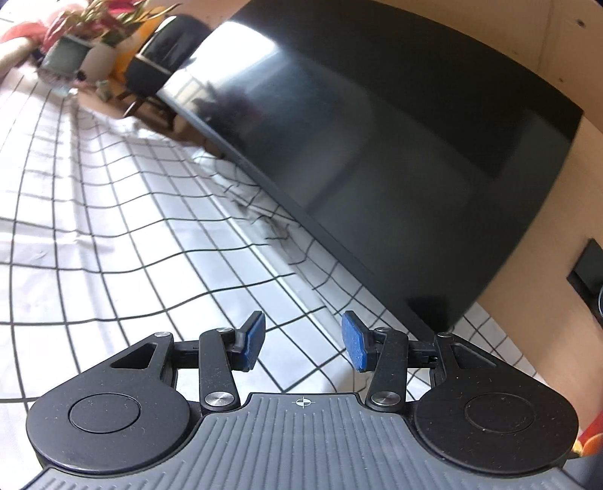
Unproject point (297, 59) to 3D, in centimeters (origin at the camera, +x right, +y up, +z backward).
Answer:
(-0.7, 31.8, -39.7)

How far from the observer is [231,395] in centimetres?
6.1

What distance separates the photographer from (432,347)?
90mm

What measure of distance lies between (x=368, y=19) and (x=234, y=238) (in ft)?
1.447

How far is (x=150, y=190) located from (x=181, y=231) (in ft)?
0.245

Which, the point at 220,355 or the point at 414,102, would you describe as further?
the point at 414,102

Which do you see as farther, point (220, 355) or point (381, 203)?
point (381, 203)

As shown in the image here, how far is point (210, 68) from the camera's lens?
483 mm

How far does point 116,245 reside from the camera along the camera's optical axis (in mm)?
209

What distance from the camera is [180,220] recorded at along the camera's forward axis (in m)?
0.266

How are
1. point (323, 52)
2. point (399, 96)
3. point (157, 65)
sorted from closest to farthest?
point (399, 96) < point (323, 52) < point (157, 65)

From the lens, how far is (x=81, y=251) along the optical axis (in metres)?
0.175

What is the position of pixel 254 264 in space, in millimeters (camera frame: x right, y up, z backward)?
(-47, -15, -280)

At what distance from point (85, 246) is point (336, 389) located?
233 mm

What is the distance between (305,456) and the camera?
0.043 metres

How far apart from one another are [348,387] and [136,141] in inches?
16.68

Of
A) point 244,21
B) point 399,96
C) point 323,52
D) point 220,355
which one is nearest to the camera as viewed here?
point 220,355

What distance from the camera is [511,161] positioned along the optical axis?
10.07 inches

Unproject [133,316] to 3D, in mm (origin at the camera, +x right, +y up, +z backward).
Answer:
(-116, -47, -167)

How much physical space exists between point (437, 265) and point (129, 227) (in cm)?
31.5

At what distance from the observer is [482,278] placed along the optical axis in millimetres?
257

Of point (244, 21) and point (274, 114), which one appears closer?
point (274, 114)

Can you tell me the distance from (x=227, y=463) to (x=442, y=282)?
28.7 centimetres
